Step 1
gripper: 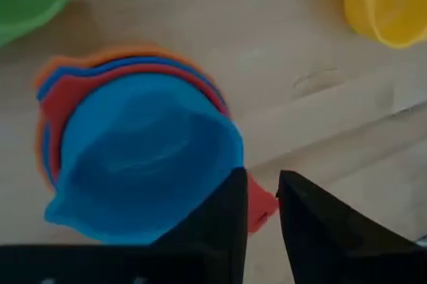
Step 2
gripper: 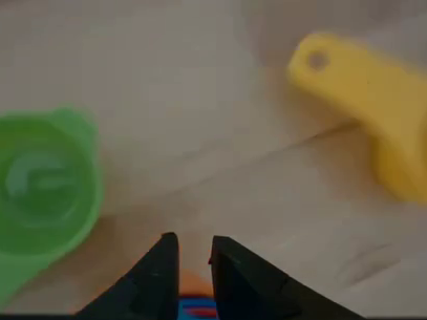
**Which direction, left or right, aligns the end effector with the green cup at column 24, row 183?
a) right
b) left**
b

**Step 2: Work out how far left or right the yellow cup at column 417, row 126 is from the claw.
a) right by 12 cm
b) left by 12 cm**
a

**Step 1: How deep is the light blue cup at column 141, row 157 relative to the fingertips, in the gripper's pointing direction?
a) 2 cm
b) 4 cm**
b

